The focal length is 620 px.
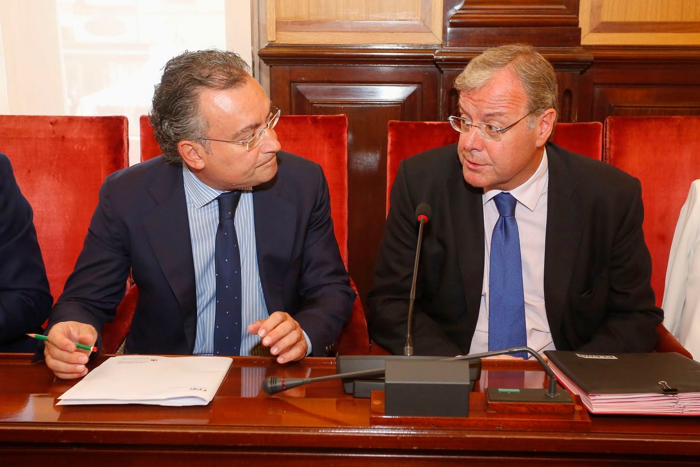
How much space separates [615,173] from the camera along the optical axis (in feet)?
5.69

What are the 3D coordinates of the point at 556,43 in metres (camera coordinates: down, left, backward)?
(-0.72, -0.78, -2.35)

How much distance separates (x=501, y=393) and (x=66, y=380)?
79 cm

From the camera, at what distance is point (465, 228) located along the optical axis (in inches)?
67.2

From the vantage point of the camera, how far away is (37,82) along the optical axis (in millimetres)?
2783

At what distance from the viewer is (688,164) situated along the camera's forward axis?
6.93 ft

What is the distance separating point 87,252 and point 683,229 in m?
1.70

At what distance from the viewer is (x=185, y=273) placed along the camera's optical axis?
1.60 meters

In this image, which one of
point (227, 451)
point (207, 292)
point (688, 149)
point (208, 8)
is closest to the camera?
point (227, 451)

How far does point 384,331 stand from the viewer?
1.69 metres

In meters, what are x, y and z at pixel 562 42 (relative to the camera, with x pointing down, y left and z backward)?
(-0.72, -0.81, -2.36)

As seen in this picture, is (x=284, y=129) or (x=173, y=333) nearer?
(x=173, y=333)

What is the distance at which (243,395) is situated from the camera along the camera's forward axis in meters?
1.08

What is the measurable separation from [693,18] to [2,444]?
2.62 metres

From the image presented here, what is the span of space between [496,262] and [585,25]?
1.26 metres

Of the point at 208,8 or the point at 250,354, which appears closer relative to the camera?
the point at 250,354

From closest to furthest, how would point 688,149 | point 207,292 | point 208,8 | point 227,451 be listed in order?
point 227,451 < point 207,292 < point 688,149 < point 208,8

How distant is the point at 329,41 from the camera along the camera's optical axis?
2.42m

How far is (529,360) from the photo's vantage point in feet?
4.09

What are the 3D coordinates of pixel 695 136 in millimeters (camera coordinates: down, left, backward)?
(-328, -1172, -2107)

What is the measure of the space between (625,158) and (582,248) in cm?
64

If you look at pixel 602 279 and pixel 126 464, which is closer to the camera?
pixel 126 464

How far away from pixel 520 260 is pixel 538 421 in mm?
755
